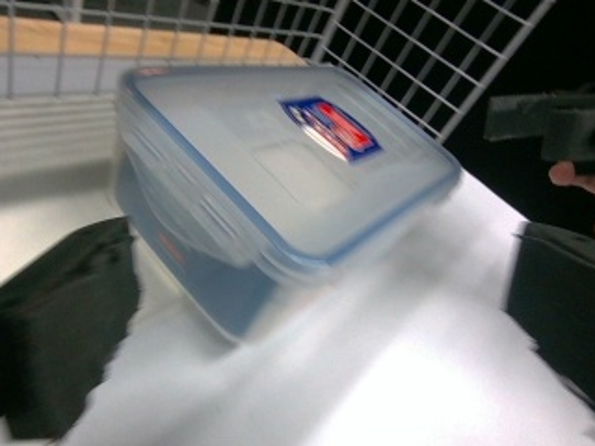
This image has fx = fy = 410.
Query: Tell me: the spot at (142, 326) or the spot at (64, 296), which is nearer the camera?
Result: spot at (64, 296)
Query: camera to the box at (272, 175) distance pls
In centimeters, please. Digits only.
Result: 16.5
Query: Give me the range from the camera to the spot at (458, 346). In centimeters, please. Digits only.
Result: 27.3
Query: distance camera the spot at (515, 359)
In centimeters, please. Digits only.
Result: 29.0
Query: What is the depth value of the spot at (201, 73)? In centimeters, please. Digits only.
Result: 19.7
Query: The spot at (510, 134) vs the spot at (467, 229), which is nearer the lens?
Result: spot at (510, 134)
Query: What's the distance between the spot at (458, 346) and the box at (272, 175)? In centimeters, please. Digits only.
Result: 19.0
Query: How far apart are the spot at (201, 73) and the spot at (64, 296) in real space, point to point? In centimeters, please. Digits only.
Result: 16.0
